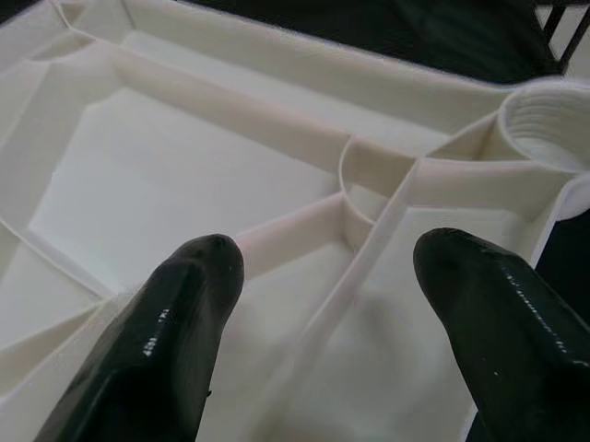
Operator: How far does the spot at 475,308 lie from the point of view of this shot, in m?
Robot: about 0.074 m
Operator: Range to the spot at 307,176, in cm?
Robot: about 17.3 cm
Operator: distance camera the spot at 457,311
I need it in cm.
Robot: about 8.3 cm
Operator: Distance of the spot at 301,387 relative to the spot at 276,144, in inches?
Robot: about 4.4 in
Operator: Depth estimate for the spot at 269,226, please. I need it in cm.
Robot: about 13.9 cm
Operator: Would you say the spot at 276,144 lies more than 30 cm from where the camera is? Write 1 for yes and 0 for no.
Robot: 0
